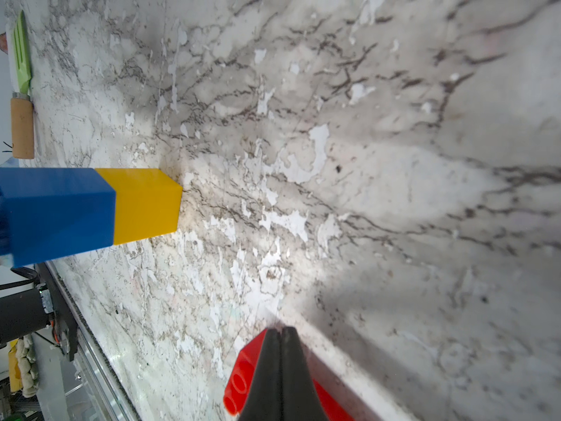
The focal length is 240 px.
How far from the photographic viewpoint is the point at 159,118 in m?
0.16

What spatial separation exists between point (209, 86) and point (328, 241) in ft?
0.33

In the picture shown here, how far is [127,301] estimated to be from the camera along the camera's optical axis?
22.5 cm

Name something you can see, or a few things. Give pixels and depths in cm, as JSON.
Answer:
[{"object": "red studded plastic brick", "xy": [238, 384], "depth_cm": 10.6}]

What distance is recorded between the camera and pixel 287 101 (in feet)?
0.33

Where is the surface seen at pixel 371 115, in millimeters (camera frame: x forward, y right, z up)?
(83, 32, 31)

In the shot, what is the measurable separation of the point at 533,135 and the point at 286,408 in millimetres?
92

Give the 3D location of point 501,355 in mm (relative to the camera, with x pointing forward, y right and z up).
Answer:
(71, 65, -40)

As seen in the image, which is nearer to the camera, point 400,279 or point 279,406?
point 279,406

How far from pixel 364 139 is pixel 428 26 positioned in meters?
0.03

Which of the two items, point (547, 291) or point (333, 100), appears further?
point (333, 100)

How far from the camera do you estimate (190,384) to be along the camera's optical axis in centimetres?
17.6

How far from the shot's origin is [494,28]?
6.4 centimetres

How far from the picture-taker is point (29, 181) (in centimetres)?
10.3

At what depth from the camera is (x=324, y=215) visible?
98 millimetres

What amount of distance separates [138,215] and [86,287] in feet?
0.83

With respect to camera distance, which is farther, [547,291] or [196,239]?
[196,239]

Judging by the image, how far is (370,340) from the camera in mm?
93
